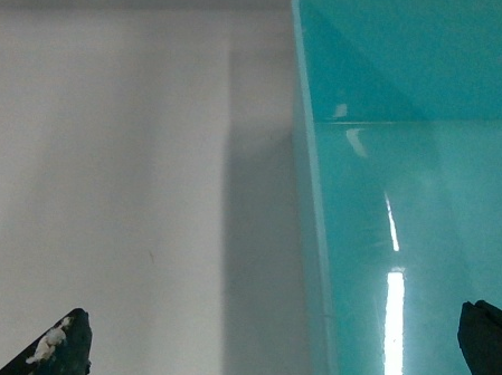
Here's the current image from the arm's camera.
The bin is at a depth of 247 mm.
The side of the gripper that the bin is on is the right.
